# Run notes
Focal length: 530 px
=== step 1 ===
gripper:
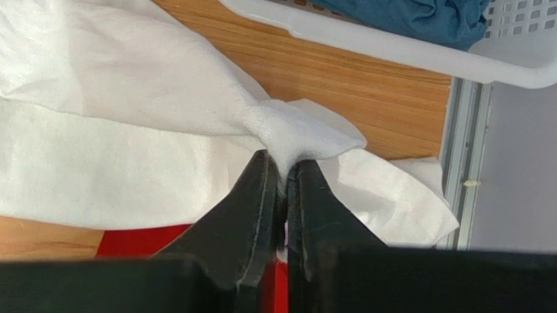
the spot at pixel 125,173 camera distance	38.7 cm
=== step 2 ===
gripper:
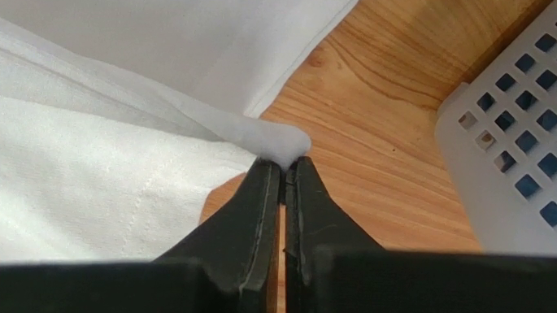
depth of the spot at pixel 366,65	19.9 cm
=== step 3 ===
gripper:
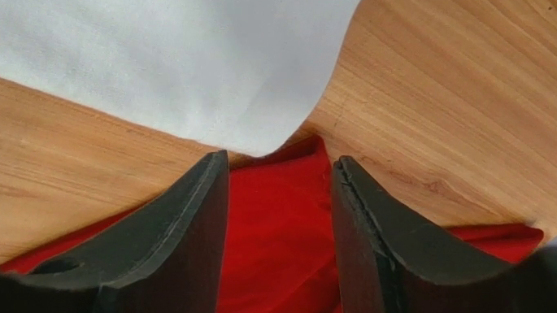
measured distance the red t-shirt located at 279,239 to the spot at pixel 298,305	4.1 cm
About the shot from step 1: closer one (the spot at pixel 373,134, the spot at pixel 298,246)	the spot at pixel 298,246
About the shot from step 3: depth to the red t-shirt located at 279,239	24.4 cm
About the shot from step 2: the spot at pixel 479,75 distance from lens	21.9 cm
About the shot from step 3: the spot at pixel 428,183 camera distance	26.5 cm
